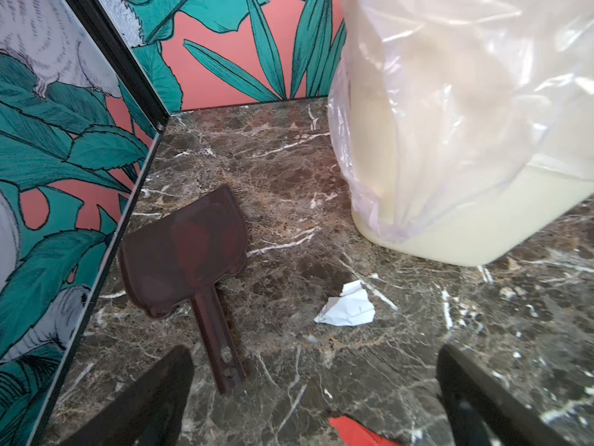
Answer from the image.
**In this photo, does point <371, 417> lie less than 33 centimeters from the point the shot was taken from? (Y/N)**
Y

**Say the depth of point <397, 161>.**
about 15.9 centimeters

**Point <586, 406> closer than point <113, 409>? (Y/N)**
N

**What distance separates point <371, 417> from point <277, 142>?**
about 38.0 centimeters

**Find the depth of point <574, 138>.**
about 11.8 centimeters

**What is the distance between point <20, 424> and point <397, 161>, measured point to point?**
about 47.3 centimeters

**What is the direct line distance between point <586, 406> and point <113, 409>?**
about 35.6 centimeters

